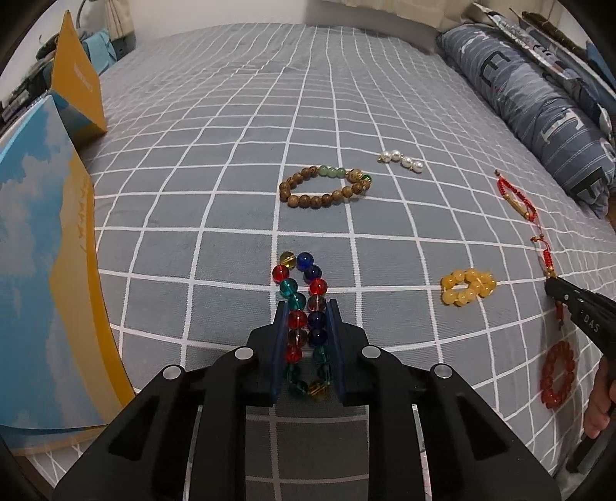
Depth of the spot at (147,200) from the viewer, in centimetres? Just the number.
16.0
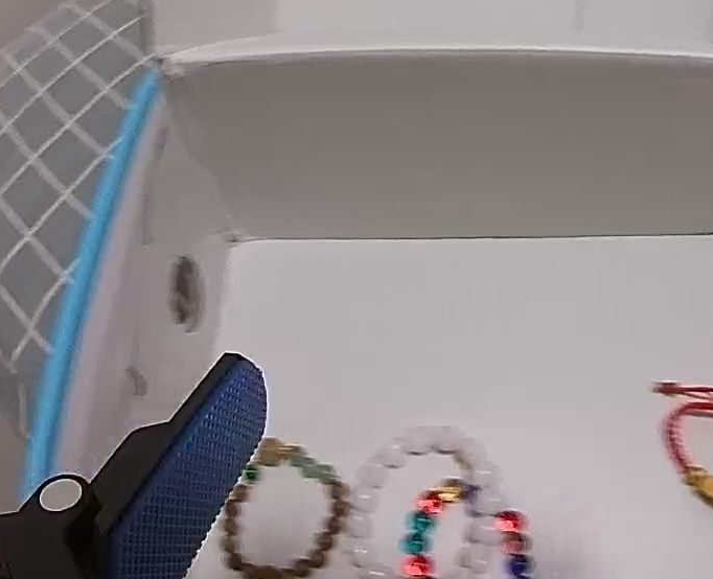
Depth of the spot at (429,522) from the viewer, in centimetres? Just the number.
25.4
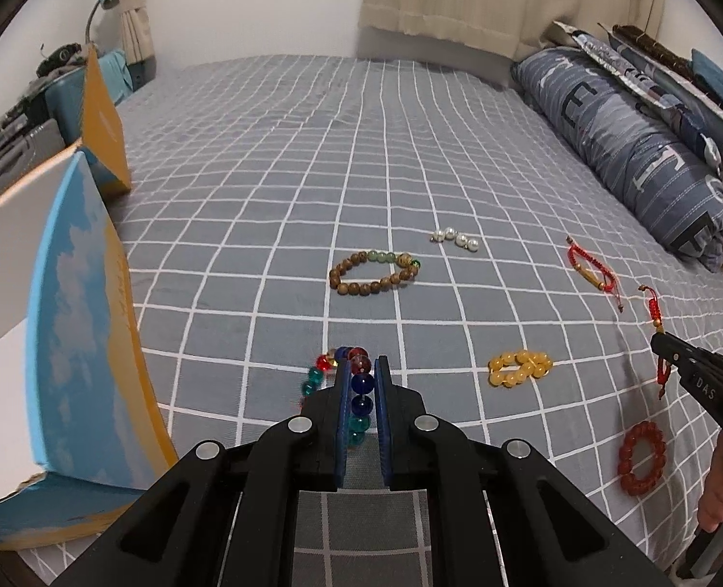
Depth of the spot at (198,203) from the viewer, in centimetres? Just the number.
28.5
